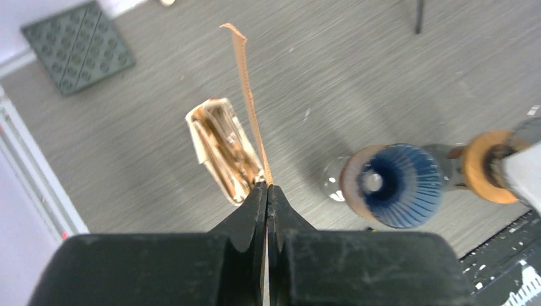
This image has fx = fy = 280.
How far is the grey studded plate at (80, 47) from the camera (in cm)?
45.1
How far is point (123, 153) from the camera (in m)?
0.478
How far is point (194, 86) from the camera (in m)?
0.493
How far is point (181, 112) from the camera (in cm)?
48.9
